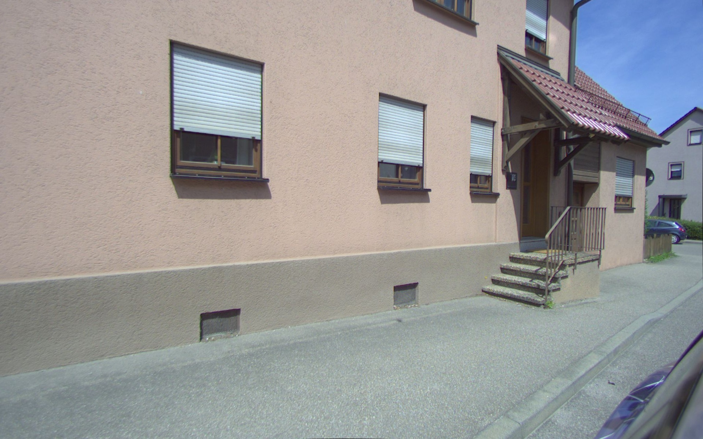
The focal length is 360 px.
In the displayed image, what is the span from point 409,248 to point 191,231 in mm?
2889

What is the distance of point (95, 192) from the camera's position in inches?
122

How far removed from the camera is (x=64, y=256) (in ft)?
9.86

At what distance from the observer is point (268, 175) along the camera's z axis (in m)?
4.00

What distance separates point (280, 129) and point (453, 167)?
2899 millimetres

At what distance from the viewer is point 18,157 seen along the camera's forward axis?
283 cm

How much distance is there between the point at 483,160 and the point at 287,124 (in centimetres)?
363

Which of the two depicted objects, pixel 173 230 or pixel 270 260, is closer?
pixel 173 230

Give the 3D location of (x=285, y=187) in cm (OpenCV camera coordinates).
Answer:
(-69, -31, 411)

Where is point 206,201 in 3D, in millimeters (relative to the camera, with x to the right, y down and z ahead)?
(-1408, -131, 3643)

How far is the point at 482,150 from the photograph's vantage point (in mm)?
6219

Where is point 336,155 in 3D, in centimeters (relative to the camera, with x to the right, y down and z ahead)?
(-13, -71, 447)

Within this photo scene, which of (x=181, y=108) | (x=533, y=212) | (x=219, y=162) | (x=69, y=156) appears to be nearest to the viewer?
(x=69, y=156)

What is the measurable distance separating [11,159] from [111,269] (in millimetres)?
1084

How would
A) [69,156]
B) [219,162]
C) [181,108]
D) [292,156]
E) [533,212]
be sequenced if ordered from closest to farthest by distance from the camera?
1. [69,156]
2. [181,108]
3. [219,162]
4. [292,156]
5. [533,212]

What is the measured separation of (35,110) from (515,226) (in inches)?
266

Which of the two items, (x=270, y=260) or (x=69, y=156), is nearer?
(x=69, y=156)

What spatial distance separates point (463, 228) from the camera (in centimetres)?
585

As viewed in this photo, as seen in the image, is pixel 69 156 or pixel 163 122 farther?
pixel 163 122

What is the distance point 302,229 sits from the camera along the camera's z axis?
4243 millimetres

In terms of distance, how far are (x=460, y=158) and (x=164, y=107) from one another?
423 cm

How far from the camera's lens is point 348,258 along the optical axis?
179 inches

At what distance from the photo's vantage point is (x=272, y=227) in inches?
160
